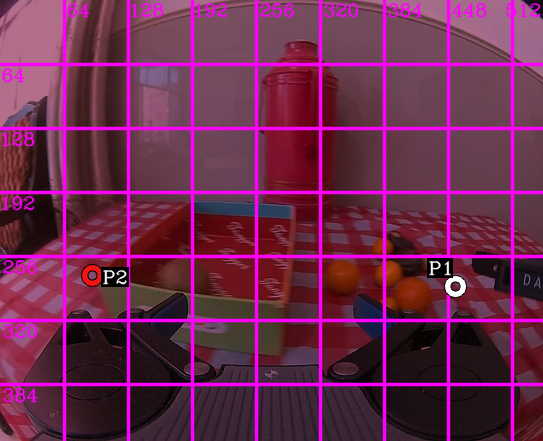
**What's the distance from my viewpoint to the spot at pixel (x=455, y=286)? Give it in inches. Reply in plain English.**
10.3in or so.

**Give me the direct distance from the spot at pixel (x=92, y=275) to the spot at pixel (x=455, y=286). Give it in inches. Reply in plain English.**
My estimate is 18.6in.

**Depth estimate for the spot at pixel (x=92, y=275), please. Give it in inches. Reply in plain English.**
10.6in, roughly.

